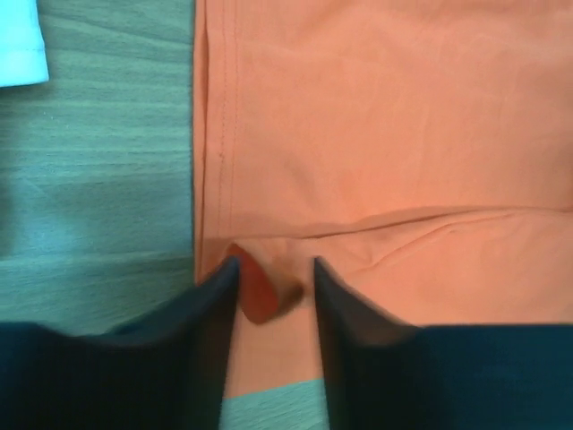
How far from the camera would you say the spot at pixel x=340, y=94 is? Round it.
22 centimetres
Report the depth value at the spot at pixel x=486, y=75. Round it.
28 centimetres
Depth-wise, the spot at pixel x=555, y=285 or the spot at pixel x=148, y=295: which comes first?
The spot at pixel x=148, y=295
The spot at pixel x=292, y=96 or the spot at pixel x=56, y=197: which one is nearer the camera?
The spot at pixel x=56, y=197
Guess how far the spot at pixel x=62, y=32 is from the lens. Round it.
15 centimetres
